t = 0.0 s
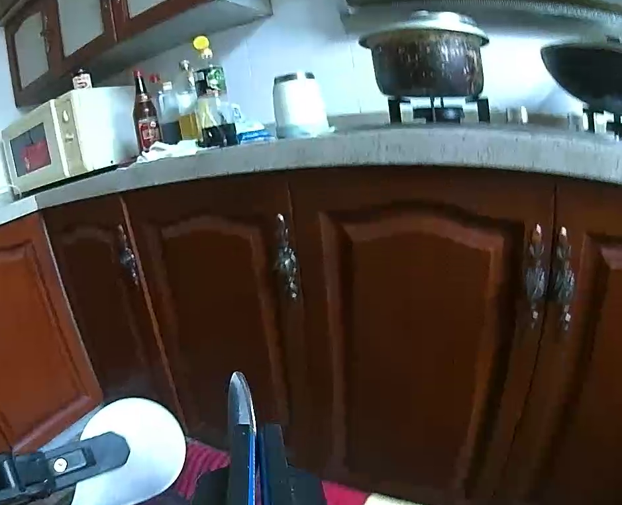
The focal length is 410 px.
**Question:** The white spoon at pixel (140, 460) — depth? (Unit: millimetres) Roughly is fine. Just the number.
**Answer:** 171

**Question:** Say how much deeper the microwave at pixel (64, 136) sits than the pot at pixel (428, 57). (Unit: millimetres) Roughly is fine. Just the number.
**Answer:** 465

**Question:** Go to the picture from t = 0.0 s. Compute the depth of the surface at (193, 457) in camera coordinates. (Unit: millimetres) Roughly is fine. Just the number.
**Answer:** 312

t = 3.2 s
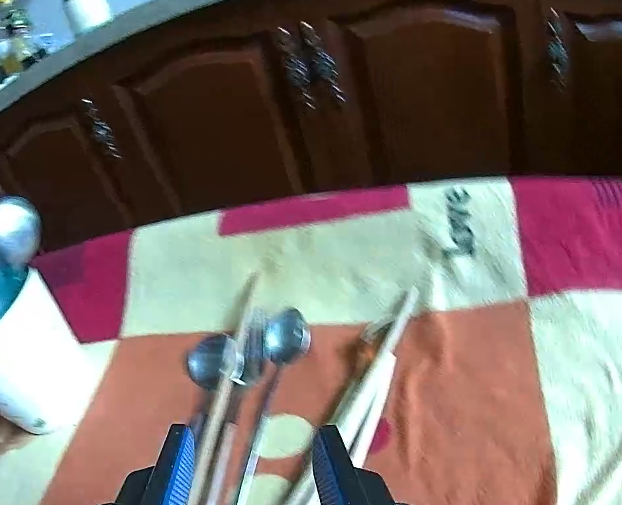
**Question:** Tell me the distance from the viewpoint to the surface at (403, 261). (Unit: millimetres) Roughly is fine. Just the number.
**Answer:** 306

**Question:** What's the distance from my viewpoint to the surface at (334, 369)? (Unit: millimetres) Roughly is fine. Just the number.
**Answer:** 268

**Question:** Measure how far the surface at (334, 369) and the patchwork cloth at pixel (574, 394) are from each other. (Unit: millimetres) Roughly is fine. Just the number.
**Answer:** 166

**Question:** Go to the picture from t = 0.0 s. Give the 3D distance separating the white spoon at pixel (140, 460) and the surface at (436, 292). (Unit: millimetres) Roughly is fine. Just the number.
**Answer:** 513

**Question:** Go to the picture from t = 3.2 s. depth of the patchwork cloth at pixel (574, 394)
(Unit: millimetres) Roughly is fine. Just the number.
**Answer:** 211

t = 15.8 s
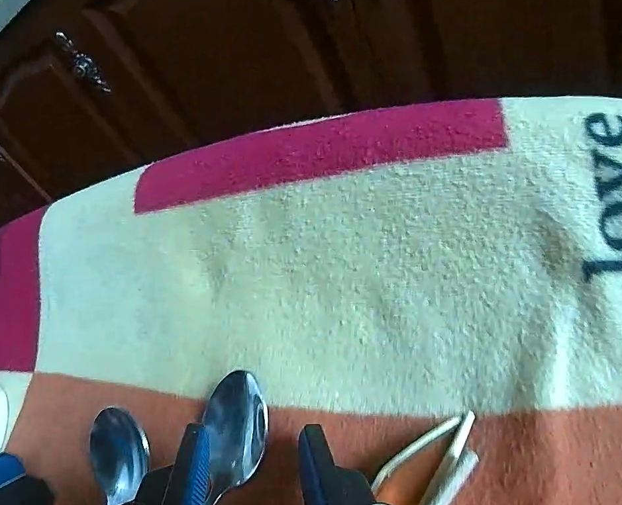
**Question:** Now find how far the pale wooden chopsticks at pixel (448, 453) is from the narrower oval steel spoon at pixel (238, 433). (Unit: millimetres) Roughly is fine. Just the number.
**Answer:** 70

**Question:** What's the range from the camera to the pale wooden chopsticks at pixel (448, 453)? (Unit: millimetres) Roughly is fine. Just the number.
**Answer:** 108

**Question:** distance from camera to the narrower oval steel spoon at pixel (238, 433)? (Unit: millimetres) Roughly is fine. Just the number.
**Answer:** 126

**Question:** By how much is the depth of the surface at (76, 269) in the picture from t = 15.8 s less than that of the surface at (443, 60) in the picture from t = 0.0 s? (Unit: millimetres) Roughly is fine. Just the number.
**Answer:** 439

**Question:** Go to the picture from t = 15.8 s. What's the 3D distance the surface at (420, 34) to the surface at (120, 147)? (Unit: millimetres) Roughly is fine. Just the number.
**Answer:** 562

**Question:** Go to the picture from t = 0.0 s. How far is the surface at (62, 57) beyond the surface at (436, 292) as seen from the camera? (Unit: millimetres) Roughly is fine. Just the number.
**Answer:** 538

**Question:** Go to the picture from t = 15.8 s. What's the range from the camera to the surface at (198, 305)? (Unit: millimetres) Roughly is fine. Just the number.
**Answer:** 167

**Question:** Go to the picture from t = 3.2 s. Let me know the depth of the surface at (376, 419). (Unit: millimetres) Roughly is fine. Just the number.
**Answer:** 230

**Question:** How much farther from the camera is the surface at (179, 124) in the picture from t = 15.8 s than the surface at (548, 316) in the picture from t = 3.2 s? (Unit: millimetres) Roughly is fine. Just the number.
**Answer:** 396

